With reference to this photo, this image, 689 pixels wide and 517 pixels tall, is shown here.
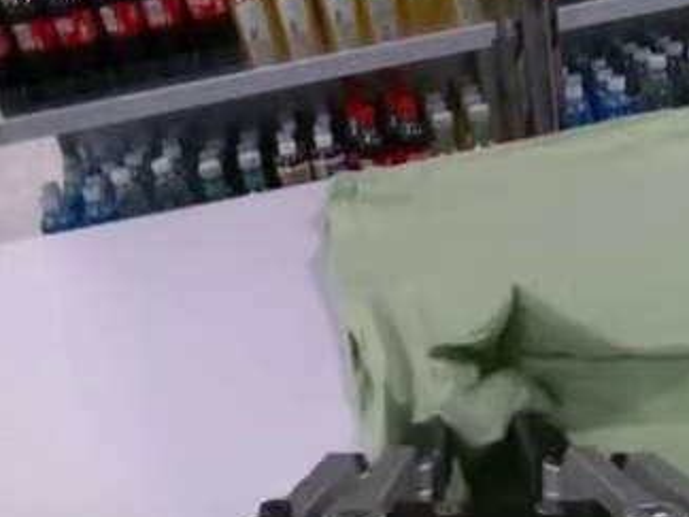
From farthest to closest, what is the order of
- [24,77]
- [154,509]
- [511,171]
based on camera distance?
[24,77] > [511,171] > [154,509]

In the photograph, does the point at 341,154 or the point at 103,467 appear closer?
the point at 103,467

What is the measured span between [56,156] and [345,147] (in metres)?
0.653

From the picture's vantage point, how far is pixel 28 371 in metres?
0.359

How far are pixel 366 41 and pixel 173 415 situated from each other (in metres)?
1.015

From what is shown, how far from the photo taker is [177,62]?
4.009 feet

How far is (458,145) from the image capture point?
1.316m

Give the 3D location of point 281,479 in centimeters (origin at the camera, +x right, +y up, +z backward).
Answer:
(-2.2, -8.0, -25.7)

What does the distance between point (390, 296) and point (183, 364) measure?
0.101m

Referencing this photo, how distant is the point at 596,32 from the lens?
1.392 metres

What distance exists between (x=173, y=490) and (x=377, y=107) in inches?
44.67

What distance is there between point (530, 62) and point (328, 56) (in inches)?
13.45

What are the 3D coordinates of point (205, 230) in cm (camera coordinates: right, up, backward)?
(-8.5, 1.7, -45.4)

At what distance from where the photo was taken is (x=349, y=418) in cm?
27.8

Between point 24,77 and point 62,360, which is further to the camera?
point 24,77

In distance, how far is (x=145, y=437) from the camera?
0.297 meters

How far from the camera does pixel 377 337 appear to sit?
307mm

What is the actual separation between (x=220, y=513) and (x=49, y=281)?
0.241 m

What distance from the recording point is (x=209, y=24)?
1.193 meters

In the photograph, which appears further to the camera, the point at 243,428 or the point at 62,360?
the point at 62,360

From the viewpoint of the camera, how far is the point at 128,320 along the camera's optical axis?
1.253 feet

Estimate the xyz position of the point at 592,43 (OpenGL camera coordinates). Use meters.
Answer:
(0.515, 0.446, -1.395)

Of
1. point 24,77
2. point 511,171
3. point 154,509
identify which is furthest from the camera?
point 24,77
